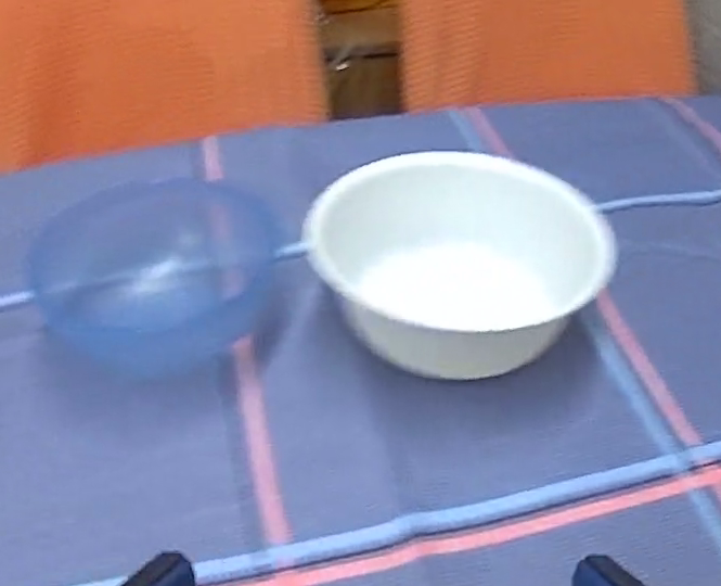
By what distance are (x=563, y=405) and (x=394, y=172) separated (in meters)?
0.118

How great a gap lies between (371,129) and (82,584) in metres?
0.302

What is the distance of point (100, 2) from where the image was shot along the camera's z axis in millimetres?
756

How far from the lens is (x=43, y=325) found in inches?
12.94

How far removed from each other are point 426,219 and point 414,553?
151mm

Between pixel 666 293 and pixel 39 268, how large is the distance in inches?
10.51

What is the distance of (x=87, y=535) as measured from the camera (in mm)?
249

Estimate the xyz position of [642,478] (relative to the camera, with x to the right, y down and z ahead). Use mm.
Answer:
(100, 64, 269)

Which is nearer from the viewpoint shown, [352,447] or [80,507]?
[80,507]

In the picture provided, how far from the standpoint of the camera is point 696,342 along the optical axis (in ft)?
1.059

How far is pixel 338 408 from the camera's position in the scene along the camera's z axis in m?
0.294

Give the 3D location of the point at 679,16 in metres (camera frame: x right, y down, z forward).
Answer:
(0.388, -0.350, 0.907)

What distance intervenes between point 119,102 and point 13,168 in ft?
0.436

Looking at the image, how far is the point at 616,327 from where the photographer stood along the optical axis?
1.082ft

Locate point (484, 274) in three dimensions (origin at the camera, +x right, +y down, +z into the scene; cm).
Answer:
(5.3, -0.8, 34.2)

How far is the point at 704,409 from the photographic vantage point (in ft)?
0.961

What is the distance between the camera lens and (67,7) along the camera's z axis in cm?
75.1

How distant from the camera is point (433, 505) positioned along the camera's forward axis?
0.856 feet

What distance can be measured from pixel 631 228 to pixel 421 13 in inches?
21.15
